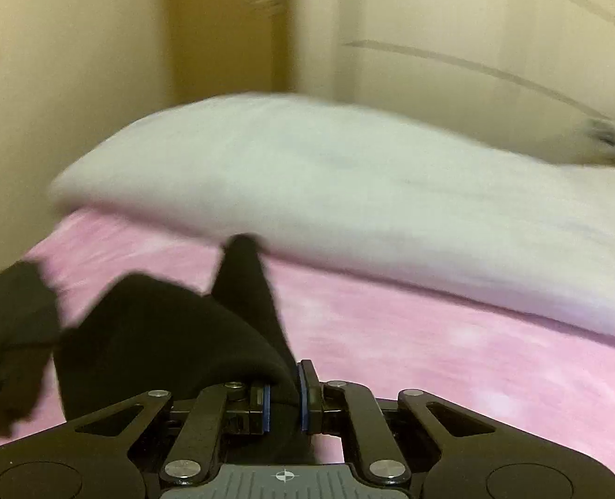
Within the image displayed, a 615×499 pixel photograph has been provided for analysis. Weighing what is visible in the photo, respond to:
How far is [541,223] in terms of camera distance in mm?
713

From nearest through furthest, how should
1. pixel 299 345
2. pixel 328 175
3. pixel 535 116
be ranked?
1. pixel 299 345
2. pixel 328 175
3. pixel 535 116

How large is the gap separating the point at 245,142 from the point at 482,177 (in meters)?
0.62

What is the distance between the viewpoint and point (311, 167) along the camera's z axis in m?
0.78

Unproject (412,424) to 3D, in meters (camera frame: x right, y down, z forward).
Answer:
(0.027, 0.041, 0.075)

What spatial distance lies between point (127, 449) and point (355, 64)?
209.4 centimetres

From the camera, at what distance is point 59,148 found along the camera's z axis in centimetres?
135.4

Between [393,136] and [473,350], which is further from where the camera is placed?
[393,136]

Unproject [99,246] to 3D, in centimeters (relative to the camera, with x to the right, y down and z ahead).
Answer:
(-47.8, -1.9, 71.3)

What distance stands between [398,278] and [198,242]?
0.41 meters

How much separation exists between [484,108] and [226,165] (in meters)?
1.66

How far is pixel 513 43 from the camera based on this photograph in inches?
57.05

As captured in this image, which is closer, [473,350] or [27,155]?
[473,350]

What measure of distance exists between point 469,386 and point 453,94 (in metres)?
1.74

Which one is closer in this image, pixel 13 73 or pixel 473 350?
pixel 473 350

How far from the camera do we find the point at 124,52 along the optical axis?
158.4 centimetres

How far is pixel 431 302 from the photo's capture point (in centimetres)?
65.0

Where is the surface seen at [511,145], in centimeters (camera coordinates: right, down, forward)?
(120.9, -64.1, 176.1)

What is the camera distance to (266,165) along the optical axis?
76.3 cm

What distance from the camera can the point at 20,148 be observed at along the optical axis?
111.9 centimetres

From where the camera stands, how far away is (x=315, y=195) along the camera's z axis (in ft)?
2.31

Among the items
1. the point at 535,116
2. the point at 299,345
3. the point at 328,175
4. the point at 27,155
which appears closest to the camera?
the point at 299,345

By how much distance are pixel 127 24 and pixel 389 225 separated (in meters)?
1.92
